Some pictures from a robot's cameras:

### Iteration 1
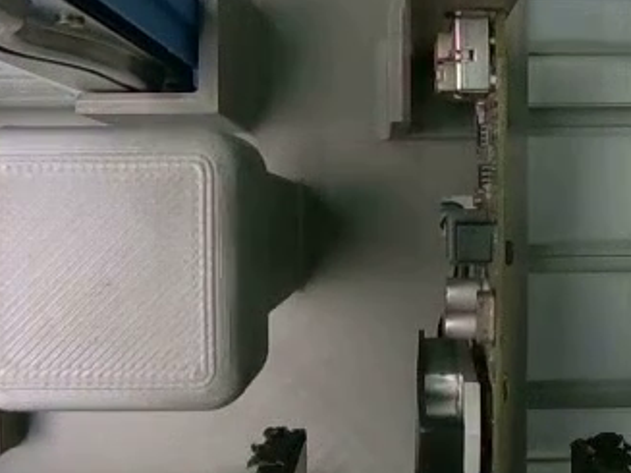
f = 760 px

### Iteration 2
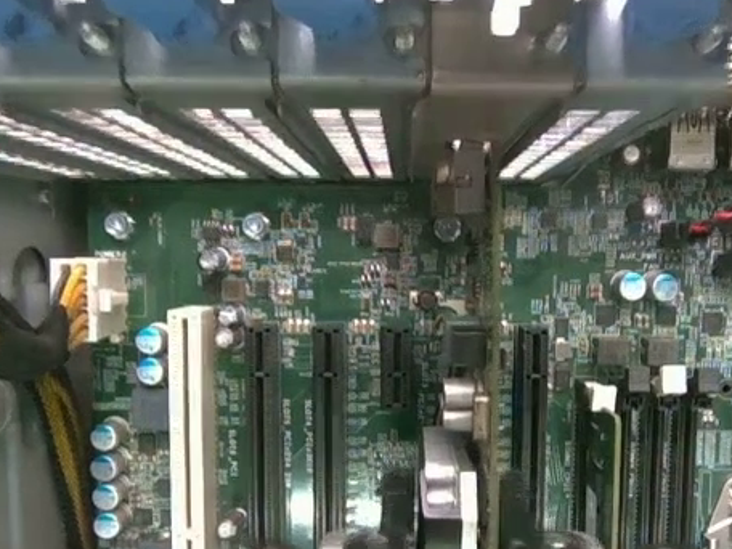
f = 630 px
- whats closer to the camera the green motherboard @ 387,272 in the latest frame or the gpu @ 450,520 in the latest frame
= gpu
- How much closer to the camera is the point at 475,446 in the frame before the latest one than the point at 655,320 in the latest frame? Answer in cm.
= 5.2
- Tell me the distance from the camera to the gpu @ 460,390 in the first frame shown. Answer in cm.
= 14.0
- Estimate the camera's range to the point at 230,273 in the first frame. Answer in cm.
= 7.7
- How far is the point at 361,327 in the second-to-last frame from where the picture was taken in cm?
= 21.7
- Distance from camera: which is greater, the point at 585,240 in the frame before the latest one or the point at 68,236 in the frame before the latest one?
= point at 585,240 in the frame before the latest one
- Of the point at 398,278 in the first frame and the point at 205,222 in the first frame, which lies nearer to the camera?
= point at 205,222 in the first frame
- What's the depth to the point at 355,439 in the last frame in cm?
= 19.7
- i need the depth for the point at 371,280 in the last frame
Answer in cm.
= 19.5
